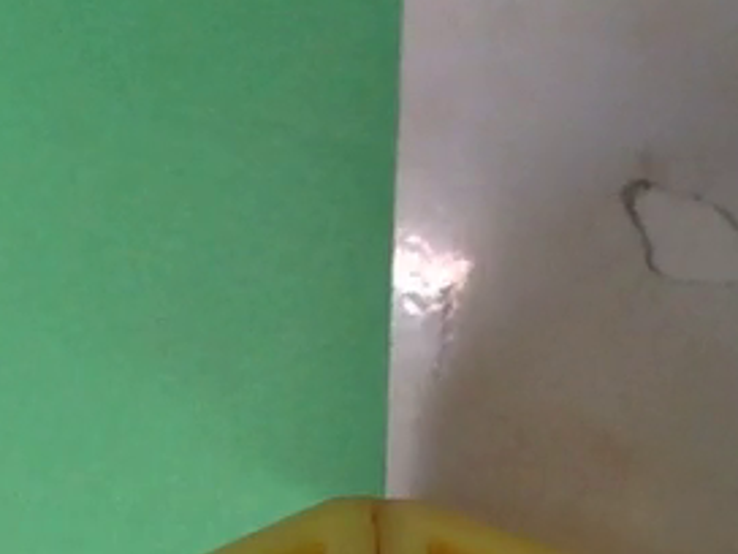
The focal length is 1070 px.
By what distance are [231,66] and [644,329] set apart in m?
0.040

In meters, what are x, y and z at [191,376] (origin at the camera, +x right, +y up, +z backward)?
(-0.018, -0.010, -0.107)

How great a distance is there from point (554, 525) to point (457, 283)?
0.023 meters

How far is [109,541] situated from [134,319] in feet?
0.100

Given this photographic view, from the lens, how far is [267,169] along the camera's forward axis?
9.3 centimetres

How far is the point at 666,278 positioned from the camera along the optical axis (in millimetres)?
79

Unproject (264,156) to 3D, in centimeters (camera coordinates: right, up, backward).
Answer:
(-0.9, 1.1, -9.3)

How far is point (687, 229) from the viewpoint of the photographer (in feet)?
0.252

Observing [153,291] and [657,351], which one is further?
[153,291]

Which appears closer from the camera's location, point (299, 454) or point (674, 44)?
point (674, 44)

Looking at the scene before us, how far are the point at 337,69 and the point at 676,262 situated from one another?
0.100ft

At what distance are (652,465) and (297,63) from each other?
43mm

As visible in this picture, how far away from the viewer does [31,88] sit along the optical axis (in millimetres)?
103

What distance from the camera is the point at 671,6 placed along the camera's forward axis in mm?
71

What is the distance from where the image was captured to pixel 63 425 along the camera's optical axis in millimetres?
120

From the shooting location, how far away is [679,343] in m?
0.081

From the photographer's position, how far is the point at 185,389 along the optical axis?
109 millimetres

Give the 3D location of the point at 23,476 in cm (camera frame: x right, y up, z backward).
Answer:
(-4.0, -2.3, -12.7)

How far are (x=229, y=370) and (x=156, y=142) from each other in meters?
0.023

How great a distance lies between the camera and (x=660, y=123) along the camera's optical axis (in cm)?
7.5

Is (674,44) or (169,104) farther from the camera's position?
(169,104)
